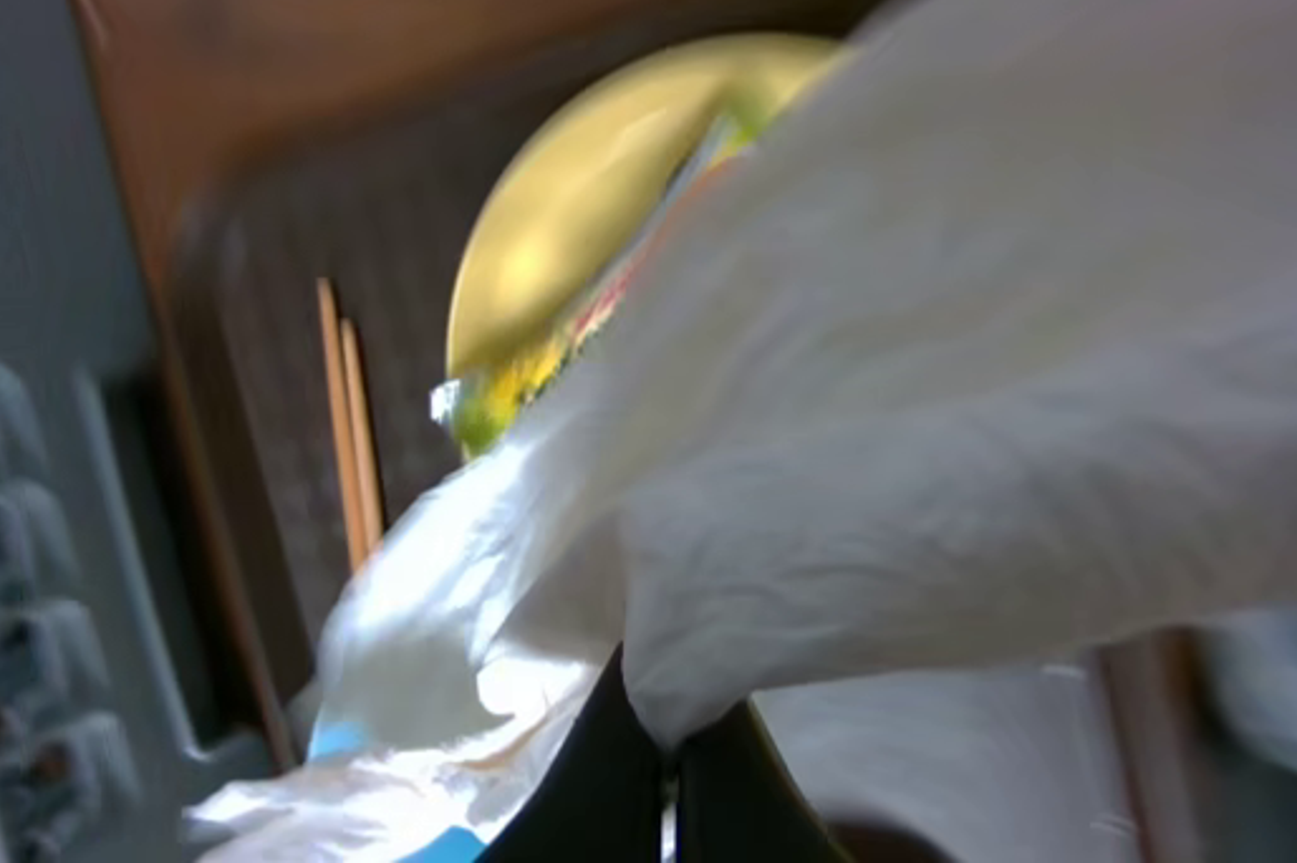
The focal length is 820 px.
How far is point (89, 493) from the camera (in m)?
0.28
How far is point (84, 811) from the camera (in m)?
0.26
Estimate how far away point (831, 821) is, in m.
0.28
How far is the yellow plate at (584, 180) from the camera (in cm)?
25.9
